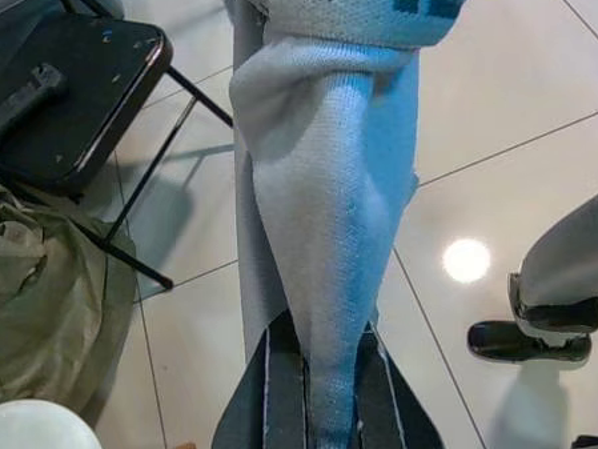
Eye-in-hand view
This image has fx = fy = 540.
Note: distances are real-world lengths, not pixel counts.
Between the spot at pixel (x=296, y=100) and the spot at pixel (x=480, y=391), the distance is 96.3 centimetres.
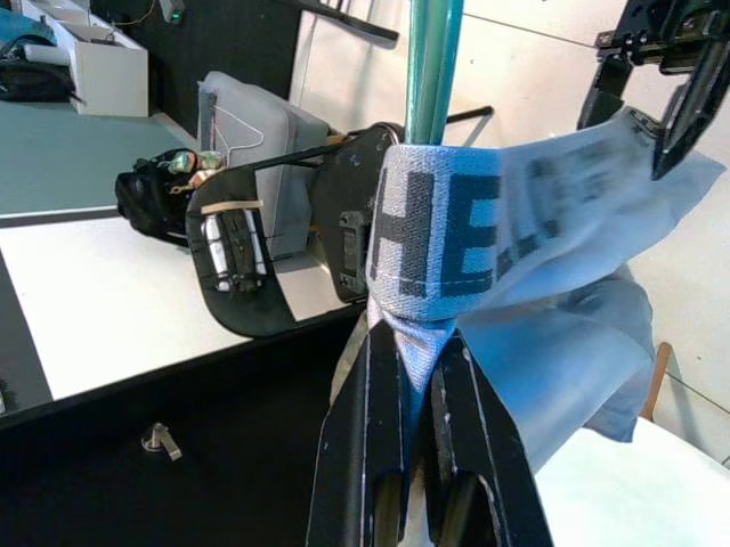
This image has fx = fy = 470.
Between the spot at pixel (x=25, y=384) and the spot at pixel (x=373, y=271), the distance is 121.4 centimetres.
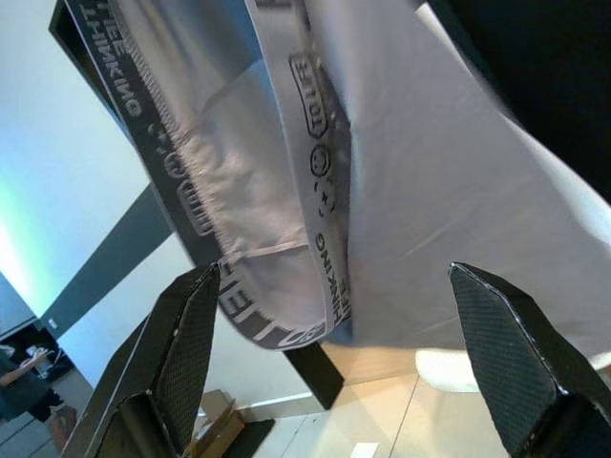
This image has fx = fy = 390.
Between the spot at pixel (x=528, y=313) and the spot at pixel (x=489, y=277), the distance is 1.2 centimetres.
